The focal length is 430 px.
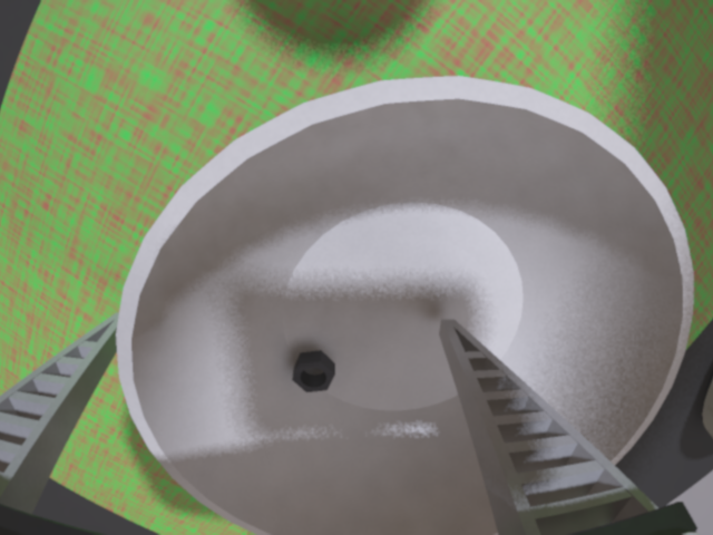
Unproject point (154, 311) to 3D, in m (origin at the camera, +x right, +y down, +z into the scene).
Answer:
(-0.036, 0.008, 0.070)

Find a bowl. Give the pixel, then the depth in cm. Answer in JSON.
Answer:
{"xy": [372, 289], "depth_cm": 10.2}

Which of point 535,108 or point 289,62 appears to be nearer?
point 535,108

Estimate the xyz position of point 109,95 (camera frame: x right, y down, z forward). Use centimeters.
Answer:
(-5.6, -4.0, 8.3)

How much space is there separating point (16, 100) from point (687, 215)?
18.8 centimetres

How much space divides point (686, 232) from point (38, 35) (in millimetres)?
184

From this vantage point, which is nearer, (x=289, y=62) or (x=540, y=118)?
(x=540, y=118)

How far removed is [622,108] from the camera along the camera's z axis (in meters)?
0.088

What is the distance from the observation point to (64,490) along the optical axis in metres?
0.150

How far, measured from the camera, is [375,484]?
0.370 ft

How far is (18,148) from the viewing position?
0.085 m

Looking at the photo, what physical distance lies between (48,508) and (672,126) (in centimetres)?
30.2

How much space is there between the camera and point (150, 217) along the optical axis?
96 millimetres

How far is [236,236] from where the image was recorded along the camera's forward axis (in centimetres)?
8.0

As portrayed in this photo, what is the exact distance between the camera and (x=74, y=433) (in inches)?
5.12

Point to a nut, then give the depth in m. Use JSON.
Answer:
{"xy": [313, 379], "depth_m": 0.110}

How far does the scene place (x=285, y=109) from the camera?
0.286 feet

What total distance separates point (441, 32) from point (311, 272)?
0.201 ft
